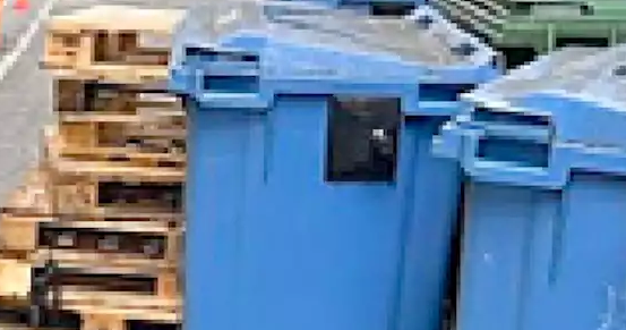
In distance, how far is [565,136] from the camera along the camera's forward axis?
317 cm

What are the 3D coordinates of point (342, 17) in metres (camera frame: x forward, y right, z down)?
(4.65, 0.10, -0.50)

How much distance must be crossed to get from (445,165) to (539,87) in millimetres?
619

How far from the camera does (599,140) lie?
3.17m

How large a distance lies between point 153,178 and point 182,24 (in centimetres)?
113

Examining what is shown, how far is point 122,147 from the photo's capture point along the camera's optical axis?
576cm

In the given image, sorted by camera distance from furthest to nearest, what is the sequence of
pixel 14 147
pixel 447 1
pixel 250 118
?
pixel 14 147
pixel 447 1
pixel 250 118

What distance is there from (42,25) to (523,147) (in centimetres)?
1224

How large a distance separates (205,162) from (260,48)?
1.19 ft

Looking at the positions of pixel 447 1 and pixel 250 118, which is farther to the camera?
pixel 447 1

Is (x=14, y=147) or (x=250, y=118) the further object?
(x=14, y=147)

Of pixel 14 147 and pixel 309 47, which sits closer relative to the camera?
pixel 309 47

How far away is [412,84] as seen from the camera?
384 centimetres

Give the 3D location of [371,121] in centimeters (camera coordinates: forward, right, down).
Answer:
(386, 16, -12)

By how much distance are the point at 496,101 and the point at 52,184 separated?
2675mm

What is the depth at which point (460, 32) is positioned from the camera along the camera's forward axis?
4592 millimetres

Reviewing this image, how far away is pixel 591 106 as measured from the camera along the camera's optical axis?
3190 millimetres

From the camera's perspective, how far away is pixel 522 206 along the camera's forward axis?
321 centimetres

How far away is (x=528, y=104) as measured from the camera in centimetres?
319

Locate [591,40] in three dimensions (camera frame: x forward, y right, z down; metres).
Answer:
(4.73, 0.96, -0.43)

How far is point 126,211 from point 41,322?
533mm

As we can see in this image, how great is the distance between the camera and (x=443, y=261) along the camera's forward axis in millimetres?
3941

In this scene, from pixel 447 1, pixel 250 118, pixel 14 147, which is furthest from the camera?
pixel 14 147
